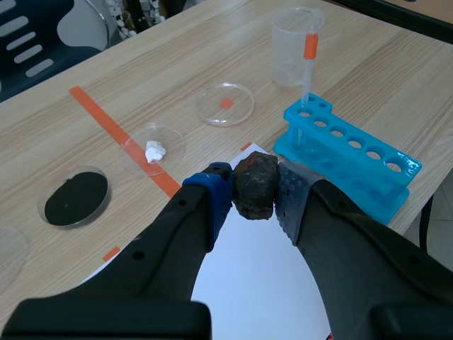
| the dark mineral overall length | 35 millimetres |
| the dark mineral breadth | 22 millimetres |
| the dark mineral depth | 136 millimetres |
